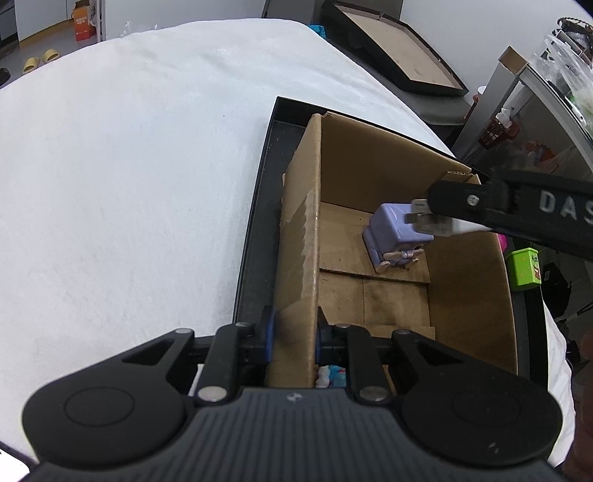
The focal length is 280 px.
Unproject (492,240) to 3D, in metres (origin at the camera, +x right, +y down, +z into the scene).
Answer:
(0.149, -0.005, 0.167)

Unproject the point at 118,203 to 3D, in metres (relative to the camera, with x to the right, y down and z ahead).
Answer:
(-0.150, -0.038, 0.202)

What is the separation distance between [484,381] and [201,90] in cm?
37.8

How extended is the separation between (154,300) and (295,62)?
415mm

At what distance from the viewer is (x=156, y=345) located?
83mm

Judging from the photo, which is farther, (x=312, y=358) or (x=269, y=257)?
(x=269, y=257)

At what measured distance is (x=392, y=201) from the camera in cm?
23.5

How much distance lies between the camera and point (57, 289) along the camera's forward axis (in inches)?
6.09

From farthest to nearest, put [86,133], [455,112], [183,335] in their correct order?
[455,112] > [86,133] > [183,335]

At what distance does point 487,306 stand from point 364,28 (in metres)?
0.716

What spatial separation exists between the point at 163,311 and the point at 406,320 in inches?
7.71

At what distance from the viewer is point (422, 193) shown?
22.2 cm

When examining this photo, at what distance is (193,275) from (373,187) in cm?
16.1

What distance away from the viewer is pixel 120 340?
158mm

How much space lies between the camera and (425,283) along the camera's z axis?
0.236 meters

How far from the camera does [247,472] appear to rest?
0.036 m

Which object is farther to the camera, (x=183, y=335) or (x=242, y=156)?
(x=242, y=156)

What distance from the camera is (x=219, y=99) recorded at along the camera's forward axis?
0.295 meters

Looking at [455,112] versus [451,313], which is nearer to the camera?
[451,313]

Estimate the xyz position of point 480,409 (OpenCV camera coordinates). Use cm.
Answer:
(4.4, 3.8, 4.5)

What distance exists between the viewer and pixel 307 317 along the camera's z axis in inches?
4.42

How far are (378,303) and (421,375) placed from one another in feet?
0.529

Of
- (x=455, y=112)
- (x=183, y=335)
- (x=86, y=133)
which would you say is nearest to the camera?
(x=183, y=335)
